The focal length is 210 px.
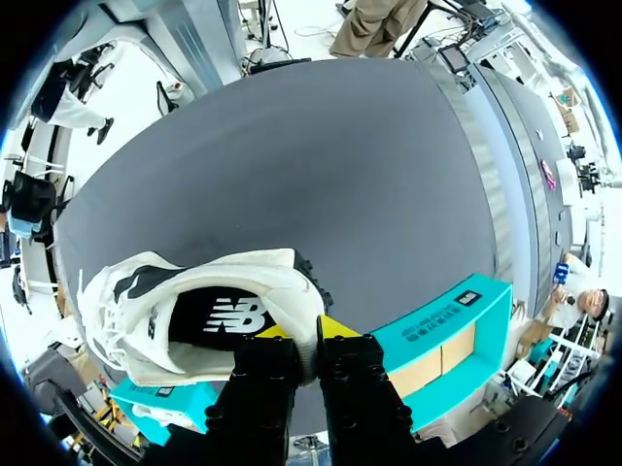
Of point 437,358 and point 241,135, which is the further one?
point 437,358

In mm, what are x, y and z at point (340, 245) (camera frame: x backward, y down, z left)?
(-395, 14, -60)

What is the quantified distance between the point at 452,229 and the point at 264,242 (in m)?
0.434

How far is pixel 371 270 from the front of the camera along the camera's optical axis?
1.315ft

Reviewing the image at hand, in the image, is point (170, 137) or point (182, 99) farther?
point (182, 99)

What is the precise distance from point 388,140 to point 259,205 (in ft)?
1.015

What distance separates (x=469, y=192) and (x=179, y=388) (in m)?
0.900

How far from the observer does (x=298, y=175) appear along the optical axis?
1.262ft

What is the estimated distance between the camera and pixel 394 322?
40.5 cm

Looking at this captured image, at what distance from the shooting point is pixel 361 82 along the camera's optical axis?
38.4 cm

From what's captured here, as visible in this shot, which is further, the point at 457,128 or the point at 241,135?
the point at 457,128

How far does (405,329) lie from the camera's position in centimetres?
36.2

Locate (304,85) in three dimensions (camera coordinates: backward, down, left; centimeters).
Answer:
(-37.6, -34.8, 1.1)

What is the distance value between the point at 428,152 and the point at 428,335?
0.402 m

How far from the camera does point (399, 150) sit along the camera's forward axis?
0.396 meters

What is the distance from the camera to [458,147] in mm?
407

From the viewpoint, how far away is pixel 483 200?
0.418 meters
